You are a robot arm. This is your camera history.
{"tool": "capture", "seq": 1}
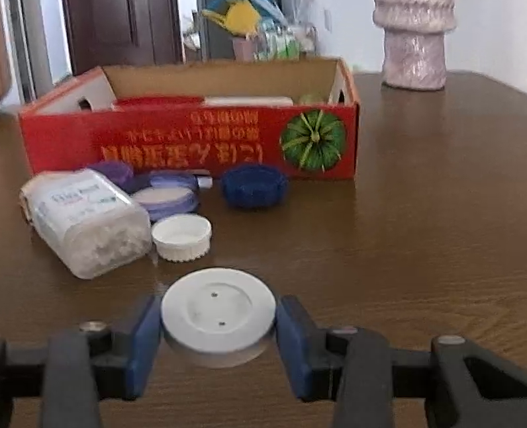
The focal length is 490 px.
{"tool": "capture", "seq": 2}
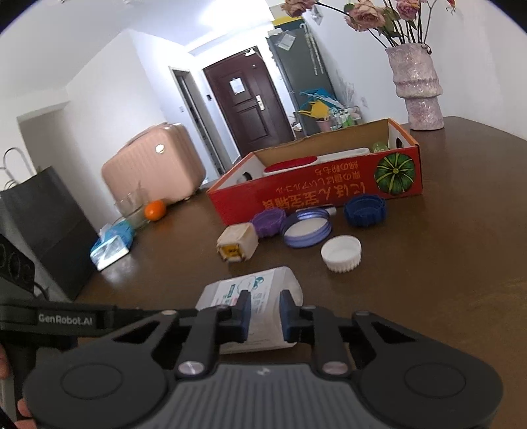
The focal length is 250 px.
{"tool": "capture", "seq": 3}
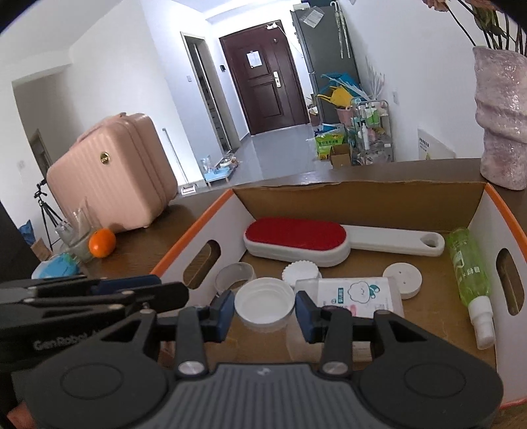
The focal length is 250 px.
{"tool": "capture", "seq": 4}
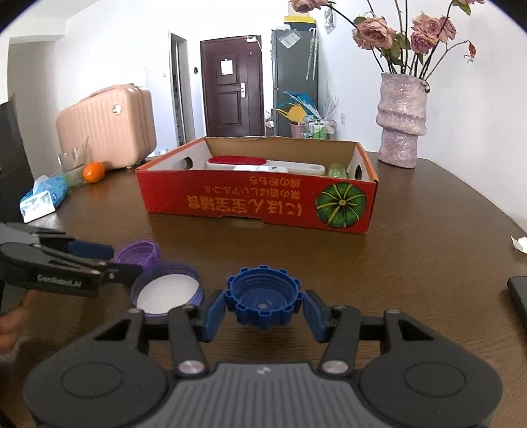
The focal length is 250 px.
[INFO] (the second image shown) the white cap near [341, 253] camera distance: 23.5 cm.
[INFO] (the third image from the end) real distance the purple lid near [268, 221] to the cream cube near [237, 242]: 6.2 cm.
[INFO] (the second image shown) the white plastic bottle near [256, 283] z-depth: 16.9 cm.
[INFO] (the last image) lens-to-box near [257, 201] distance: 29.7 cm.
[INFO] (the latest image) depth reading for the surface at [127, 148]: 55.1 cm.
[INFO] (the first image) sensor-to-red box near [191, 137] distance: 43.6 cm.
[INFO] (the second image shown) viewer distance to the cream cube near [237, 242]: 30.5 cm.
